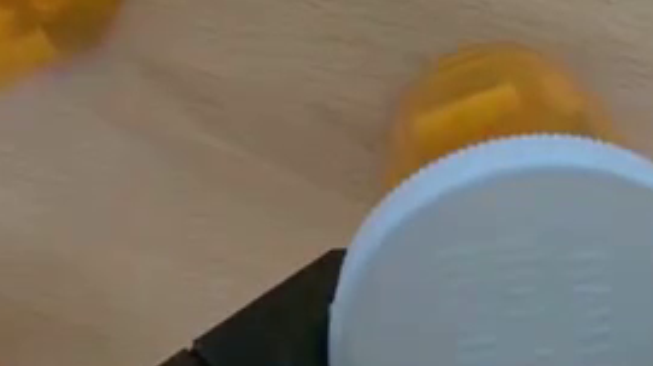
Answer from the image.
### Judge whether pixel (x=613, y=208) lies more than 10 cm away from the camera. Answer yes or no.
no

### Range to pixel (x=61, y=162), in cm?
around 15.6 cm

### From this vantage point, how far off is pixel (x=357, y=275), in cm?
around 7.9 cm

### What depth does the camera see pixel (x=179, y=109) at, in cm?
around 15.0 cm

